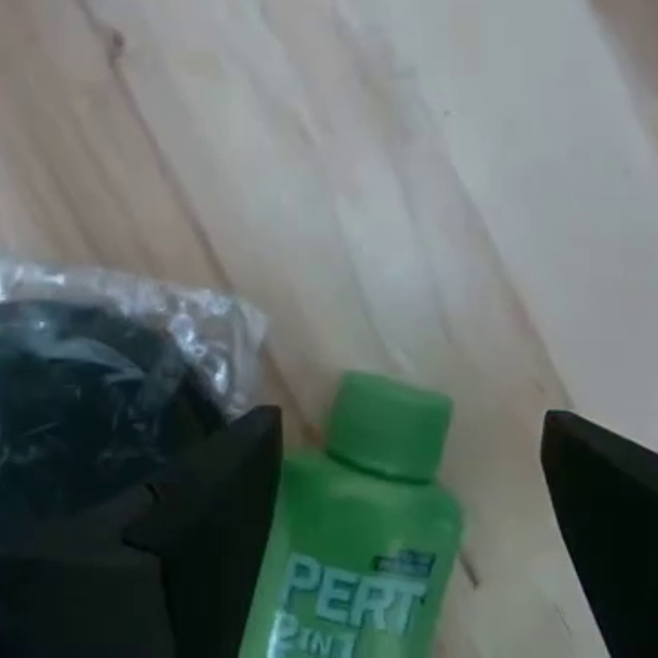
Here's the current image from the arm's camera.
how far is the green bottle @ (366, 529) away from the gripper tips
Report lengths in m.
It's 0.02 meters.

